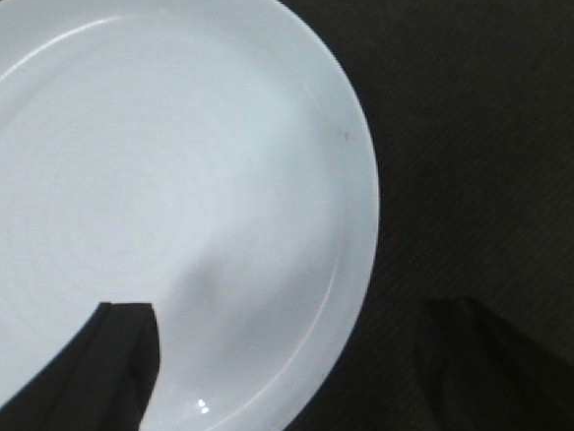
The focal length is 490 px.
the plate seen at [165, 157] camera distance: 184mm
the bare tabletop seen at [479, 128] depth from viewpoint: 178mm
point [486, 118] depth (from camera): 178mm
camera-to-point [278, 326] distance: 168mm
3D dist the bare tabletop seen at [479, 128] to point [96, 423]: 156mm
